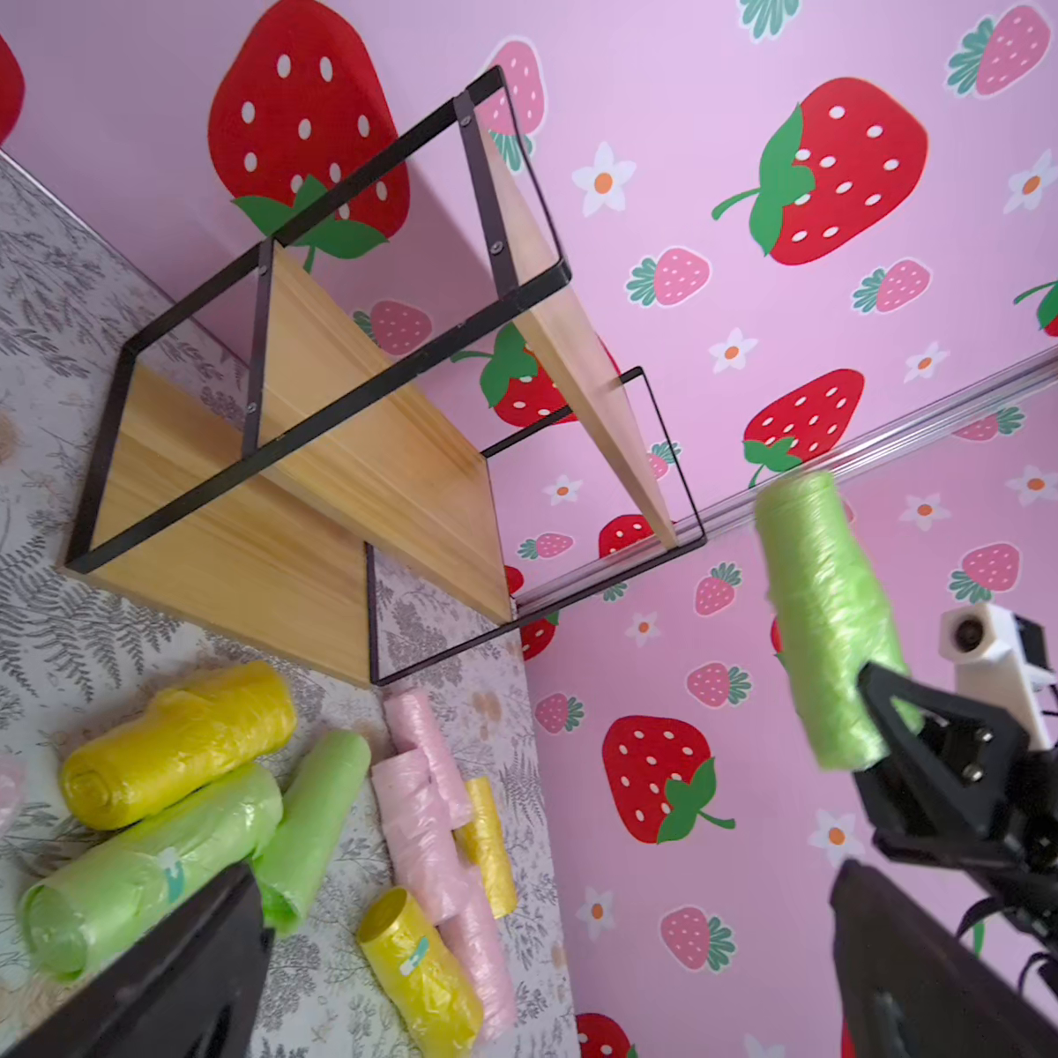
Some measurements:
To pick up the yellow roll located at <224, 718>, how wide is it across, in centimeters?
6.1 centimeters
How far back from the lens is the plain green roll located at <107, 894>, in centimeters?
30.2 centimeters
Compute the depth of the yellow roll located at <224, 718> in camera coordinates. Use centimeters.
39.9 centimeters
